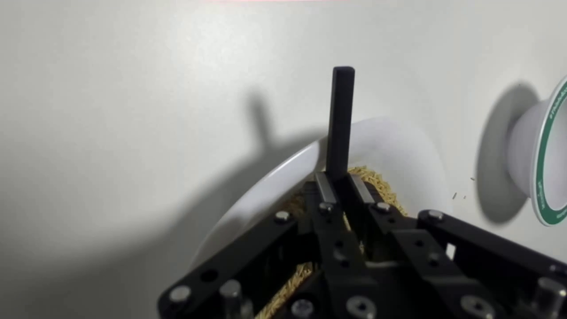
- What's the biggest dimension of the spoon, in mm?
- around 55 mm
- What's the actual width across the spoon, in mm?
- About 11 mm across.
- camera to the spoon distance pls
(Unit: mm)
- Depth: 155 mm.
